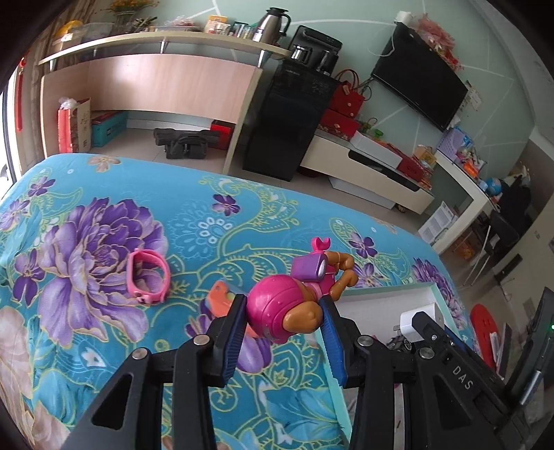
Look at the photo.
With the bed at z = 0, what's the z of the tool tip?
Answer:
The drop is 9.5 centimeters.
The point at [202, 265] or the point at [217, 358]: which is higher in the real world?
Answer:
It's the point at [217, 358].
